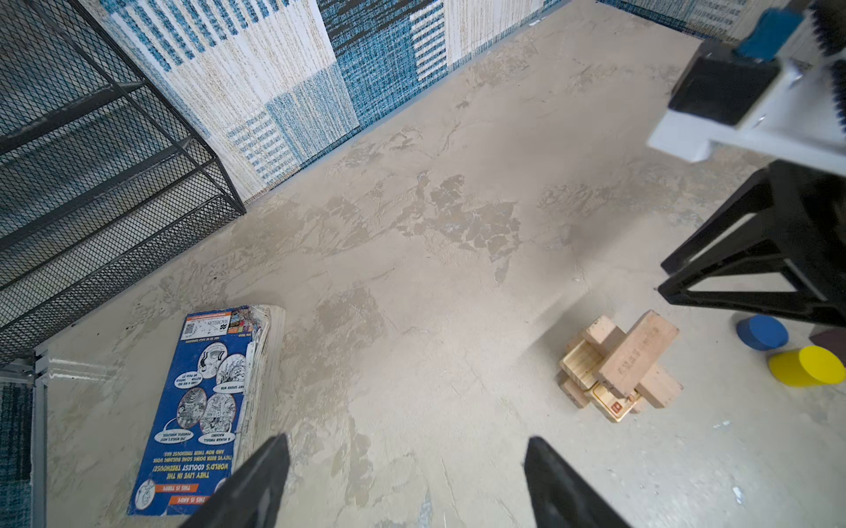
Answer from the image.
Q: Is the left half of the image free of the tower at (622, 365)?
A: Yes.
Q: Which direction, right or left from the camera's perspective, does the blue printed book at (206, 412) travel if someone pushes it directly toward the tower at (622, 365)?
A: Right.
